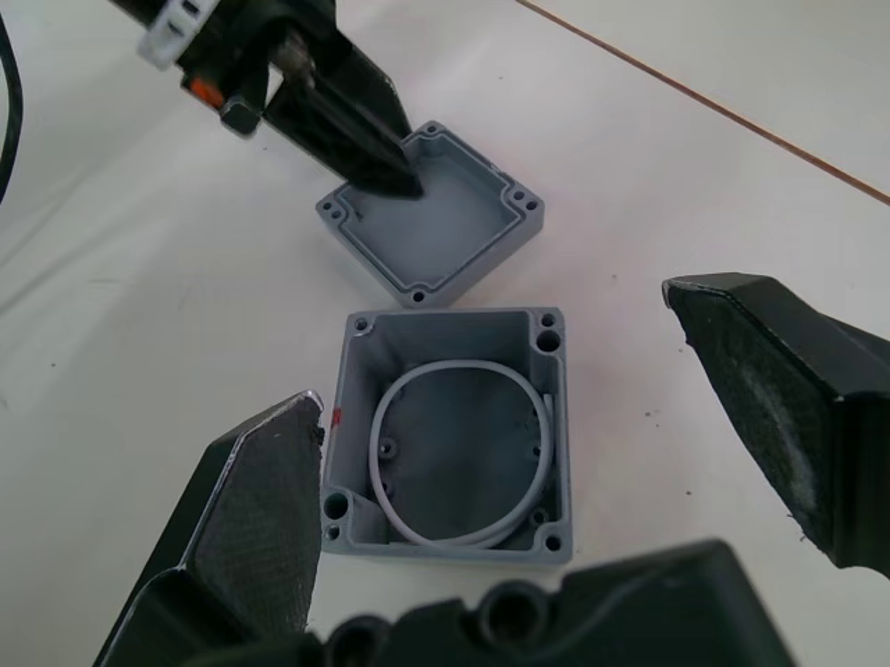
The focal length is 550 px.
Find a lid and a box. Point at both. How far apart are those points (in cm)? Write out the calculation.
Lid: pixel (430, 223), depth ~ 22.9 cm
Box: pixel (454, 457), depth ~ 18.2 cm
Gap across the image ~ 8.8 cm
Depth gap = 22.9 - 18.2 = 4.7 cm
Distance = sqrt(gap across the image**2 + depth gap**2) = sqrt(8.8**2 + 4.7**2) = 10.0 cm
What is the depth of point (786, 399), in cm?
6.9
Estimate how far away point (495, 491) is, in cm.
17.6
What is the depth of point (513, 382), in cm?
18.9
